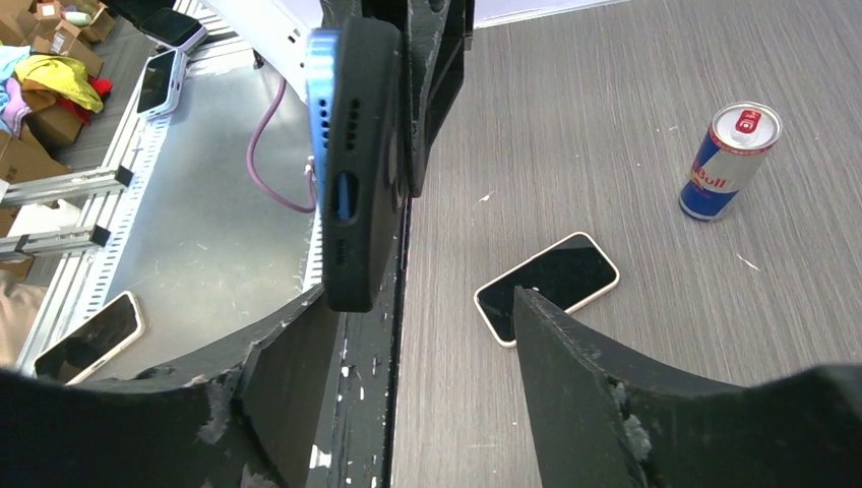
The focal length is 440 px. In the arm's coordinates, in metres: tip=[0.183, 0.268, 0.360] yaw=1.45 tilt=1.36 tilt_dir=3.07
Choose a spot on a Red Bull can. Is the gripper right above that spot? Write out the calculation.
Red Bull can: pixel (743, 132)
Spot straight below the gripper: (424, 295)
Error right in the image ~ 0.229 m
Error up in the image ~ 0.206 m
Image right, in the arm's axes = (cos(yaw), sin(yaw)) = (cos(1.45), sin(1.45)) = (0.121, 0.993)
Image up, in the arm's axes = (-sin(yaw), cos(yaw)) = (-0.993, 0.121)
Move = error right * image right + error up * image up = 0.229 * (0.121, 0.993) + 0.206 * (-0.993, 0.121) = (-0.177, 0.252) m
New position = tip + move = (0.183, 0.268) + (-0.177, 0.252) = (0.006, 0.520) m
Distance to move = sqrt((-0.177)**2 + 0.252**2) = 0.308 m
Lined up (within 0.02 m)? 0.308 >= 0.02, so no
